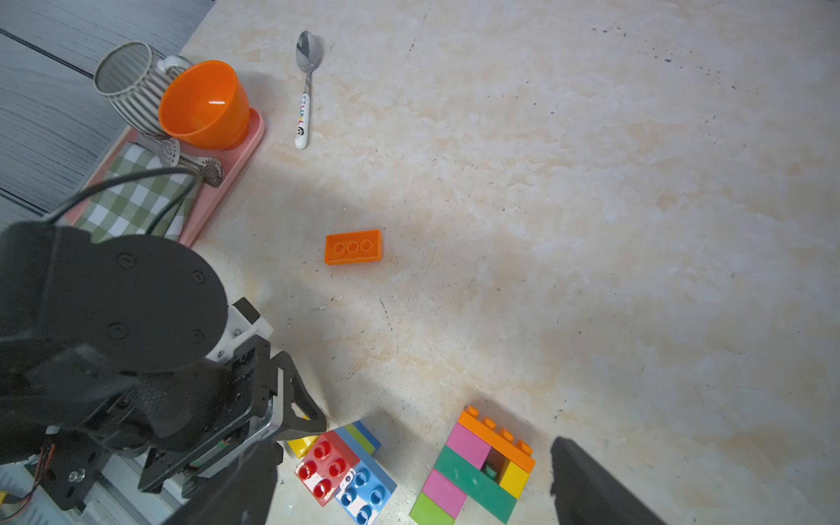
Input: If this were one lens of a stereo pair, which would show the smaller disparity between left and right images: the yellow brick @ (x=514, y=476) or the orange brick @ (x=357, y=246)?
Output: The orange brick.
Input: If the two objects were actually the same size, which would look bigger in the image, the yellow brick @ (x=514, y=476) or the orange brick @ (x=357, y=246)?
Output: The yellow brick.
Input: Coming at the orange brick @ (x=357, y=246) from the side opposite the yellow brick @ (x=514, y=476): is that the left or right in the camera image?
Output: Left.
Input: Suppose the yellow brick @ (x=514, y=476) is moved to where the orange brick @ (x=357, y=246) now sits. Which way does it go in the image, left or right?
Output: Left.
